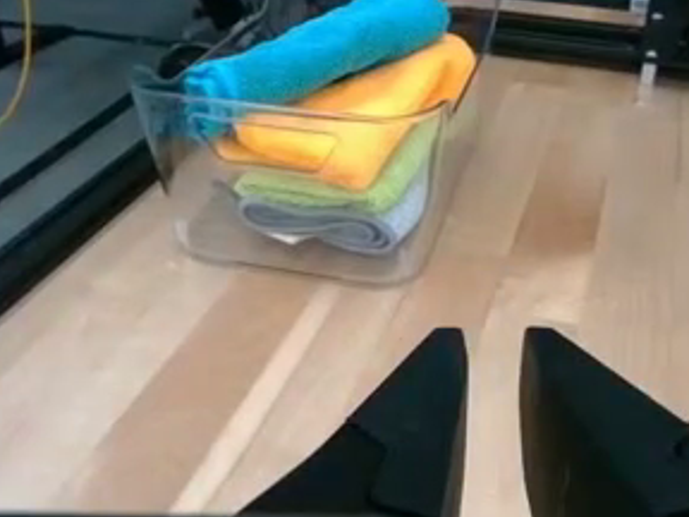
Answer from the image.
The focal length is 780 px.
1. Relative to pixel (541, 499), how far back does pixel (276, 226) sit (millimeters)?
371
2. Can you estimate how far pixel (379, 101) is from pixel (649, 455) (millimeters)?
386
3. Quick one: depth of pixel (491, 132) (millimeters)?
580
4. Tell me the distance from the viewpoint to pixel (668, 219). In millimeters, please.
476
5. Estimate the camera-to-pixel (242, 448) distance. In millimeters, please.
344
